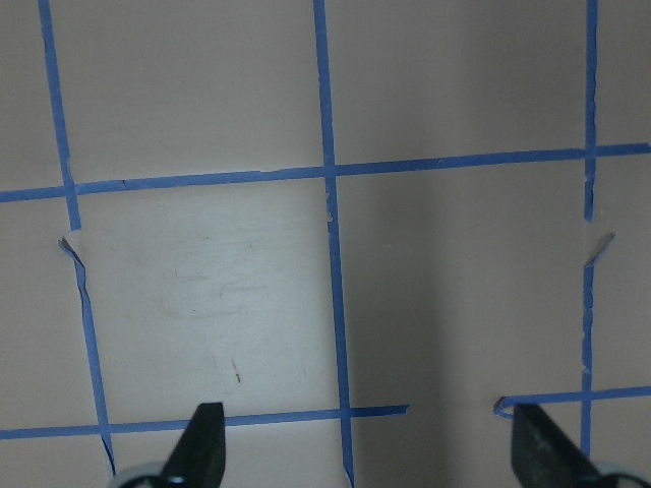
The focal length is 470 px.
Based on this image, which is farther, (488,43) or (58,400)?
(58,400)

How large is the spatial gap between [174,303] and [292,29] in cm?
27.5

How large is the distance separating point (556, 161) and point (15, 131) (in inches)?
19.54

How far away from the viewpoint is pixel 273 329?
0.459m

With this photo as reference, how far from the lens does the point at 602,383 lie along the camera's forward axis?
47.0cm

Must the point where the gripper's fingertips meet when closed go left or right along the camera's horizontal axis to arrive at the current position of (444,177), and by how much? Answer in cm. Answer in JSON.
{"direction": "right", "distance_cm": 9.5}

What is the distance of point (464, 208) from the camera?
443mm

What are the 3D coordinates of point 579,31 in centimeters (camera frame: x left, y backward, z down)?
(-22.4, -41.9, -19.2)

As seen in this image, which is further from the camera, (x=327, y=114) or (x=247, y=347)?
(x=247, y=347)

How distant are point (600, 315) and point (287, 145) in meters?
0.344

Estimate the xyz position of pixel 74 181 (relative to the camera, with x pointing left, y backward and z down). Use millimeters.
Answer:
(234, -435, -60)

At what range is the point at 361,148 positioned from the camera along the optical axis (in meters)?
0.433

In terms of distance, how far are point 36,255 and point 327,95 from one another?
31.2cm

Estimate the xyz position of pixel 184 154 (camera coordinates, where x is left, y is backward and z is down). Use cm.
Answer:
(13.1, -43.2, -8.4)

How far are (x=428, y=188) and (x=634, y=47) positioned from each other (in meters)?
0.221

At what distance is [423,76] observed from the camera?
1.390 ft

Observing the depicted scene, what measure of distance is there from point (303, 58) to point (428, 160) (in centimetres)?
14.5

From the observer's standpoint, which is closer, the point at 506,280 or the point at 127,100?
the point at 127,100

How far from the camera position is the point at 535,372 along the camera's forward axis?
468mm

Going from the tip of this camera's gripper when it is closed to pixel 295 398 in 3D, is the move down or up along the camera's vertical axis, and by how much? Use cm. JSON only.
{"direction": "down", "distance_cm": 9.4}

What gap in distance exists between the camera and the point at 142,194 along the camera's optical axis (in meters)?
0.437

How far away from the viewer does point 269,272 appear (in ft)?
1.476

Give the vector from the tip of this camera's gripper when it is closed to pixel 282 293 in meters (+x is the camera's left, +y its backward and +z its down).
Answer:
(0.057, -0.293, -0.012)

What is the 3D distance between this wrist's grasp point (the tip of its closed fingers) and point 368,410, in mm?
331

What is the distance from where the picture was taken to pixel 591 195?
17.39 inches
